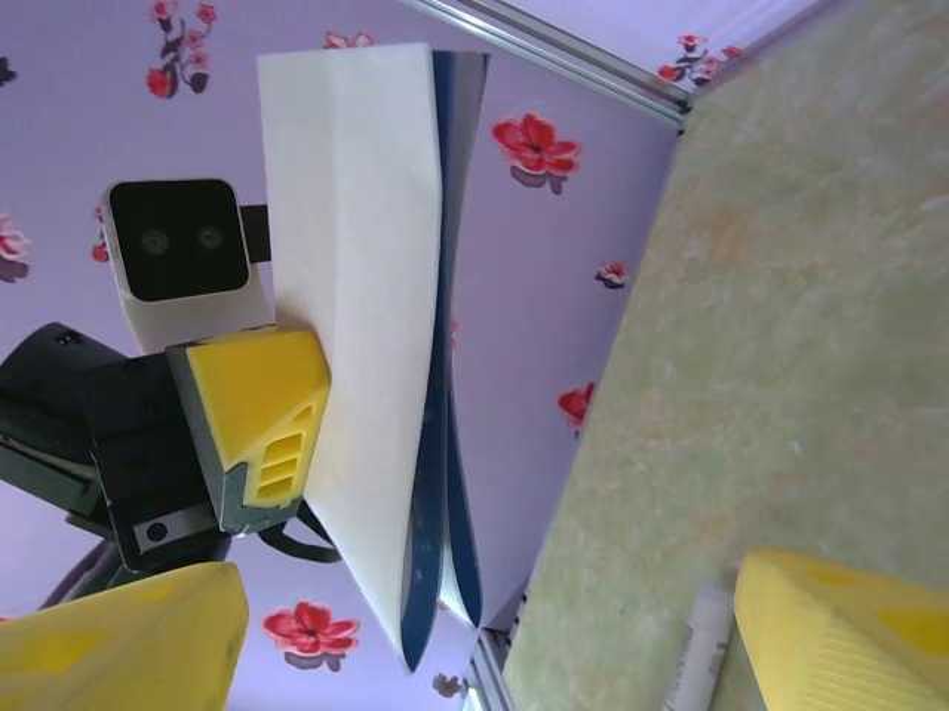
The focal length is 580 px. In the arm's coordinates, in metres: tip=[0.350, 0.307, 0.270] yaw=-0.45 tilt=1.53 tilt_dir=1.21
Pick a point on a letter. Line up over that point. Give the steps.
Letter: at (356, 296)
Spot straight below the gripper: right of the image
Offset right in the image ~ 0.012 m, after correcting for the viewing angle (in raw pixels, the point is left of the landing spot)
Offset up in the image ~ 0.053 m
Image right, in the arm's axes = (cos(yaw), sin(yaw)) = (cos(-0.45), sin(-0.45)) = (0.900, -0.435)
Image up, in the arm's axes = (-sin(yaw), cos(yaw)) = (0.435, 0.900)
Move = offset right * image right + offset up * image up = 0.012 * (0.900, -0.435) + 0.053 * (0.435, 0.900) = (0.034, 0.042) m
New position = tip + move = (0.350, 0.307) + (0.034, 0.042) = (0.384, 0.349) m
Length of the move = sqrt(0.034**2 + 0.042**2) = 0.054 m
Already lined up (within 0.02 m)? 0.054 >= 0.02, so no
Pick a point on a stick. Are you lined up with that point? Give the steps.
Stick: at (705, 653)
Spot straight below the gripper: right of the image
Offset right in the image ~ -0.189 m
Offset up in the image ~ 0.154 m
Image right, in the arm's axes = (cos(yaw), sin(yaw)) = (cos(-0.45), sin(-0.45)) = (0.900, -0.435)
Image up, in the arm's axes = (-sin(yaw), cos(yaw)) = (0.435, 0.900)
Move = offset right * image right + offset up * image up = -0.189 * (0.900, -0.435) + 0.154 * (0.435, 0.900) = (-0.103, 0.221) m
New position = tip + move = (0.350, 0.307) + (-0.103, 0.221) = (0.247, 0.528) m
Length of the move = sqrt((-0.103)**2 + 0.221**2) = 0.244 m
Lined up (within 0.02 m)? 0.244 >= 0.02, so no
